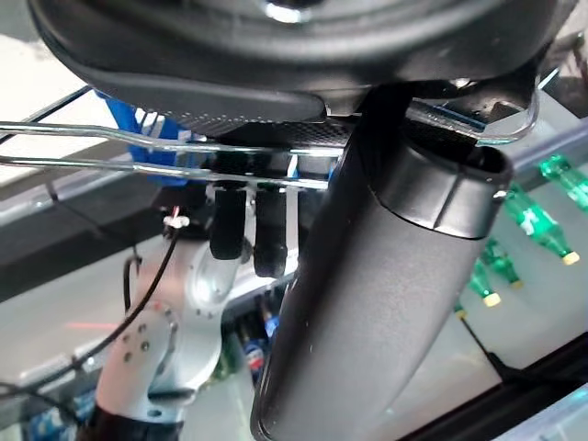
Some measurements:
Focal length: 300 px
**Question:** Determine whether pixel [516, 358] or pixel [496, 233] is closer to the camera.
**Answer:** pixel [516, 358]

**Question:** Determine whether pixel [459, 367] or pixel [122, 256] is closer to the camera.
**Answer:** pixel [459, 367]

**Question:** Estimate the camera's range to pixel [525, 347]. No need to be exact.
**Answer:** approx. 771 mm

**Question:** So how far away from us is pixel [509, 357] in this picture? No need to be exact.
**Answer:** approx. 762 mm

**Question:** From the camera, how far is pixel [31, 189]? No need to be exact.
**Answer:** approx. 746 mm

**Question:** Pixel [525, 347] from pixel [496, 233], distance? No need to be exact.
**Answer:** approx. 332 mm

**Question:** How far is pixel [516, 358] located from pixel [459, 367]? No need to be exact.
**Answer:** approx. 146 mm

